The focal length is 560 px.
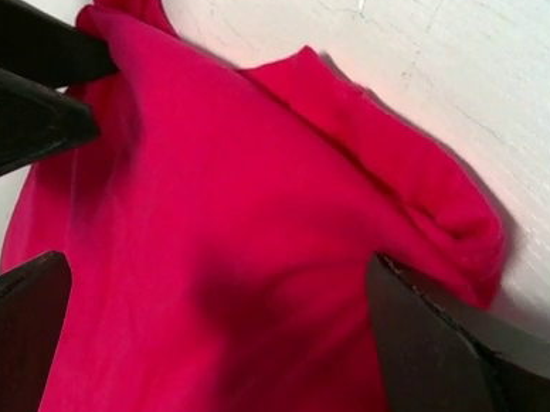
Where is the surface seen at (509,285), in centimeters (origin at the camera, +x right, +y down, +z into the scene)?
(5.5, 1.9, 13.4)

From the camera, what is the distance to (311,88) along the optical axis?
17.6 cm

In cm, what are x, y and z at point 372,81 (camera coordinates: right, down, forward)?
(2.8, -3.7, 16.5)

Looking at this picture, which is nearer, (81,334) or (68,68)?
(81,334)

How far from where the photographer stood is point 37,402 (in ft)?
0.408

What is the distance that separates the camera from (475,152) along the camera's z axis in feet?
0.461

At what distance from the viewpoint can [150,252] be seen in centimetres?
21.8

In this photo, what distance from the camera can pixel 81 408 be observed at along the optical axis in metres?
0.241

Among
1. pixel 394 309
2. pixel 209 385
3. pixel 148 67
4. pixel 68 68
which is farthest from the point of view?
pixel 68 68

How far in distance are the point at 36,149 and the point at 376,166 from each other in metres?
0.127

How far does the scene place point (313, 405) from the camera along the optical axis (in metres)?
0.155

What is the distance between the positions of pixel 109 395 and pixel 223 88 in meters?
0.134

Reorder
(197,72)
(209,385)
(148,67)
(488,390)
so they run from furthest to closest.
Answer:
(148,67) → (197,72) → (209,385) → (488,390)

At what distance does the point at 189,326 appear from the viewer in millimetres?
195

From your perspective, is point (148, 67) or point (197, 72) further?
point (148, 67)

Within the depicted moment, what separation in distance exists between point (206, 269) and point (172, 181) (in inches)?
1.61

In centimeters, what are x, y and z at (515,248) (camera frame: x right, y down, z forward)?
(5.6, 1.0, 13.3)

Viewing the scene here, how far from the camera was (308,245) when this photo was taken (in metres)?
0.166

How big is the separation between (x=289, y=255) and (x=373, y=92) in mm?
54

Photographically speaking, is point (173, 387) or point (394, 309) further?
point (173, 387)

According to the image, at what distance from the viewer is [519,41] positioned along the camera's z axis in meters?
0.132

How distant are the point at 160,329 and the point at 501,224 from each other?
0.128 meters

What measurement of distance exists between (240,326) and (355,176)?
0.202ft
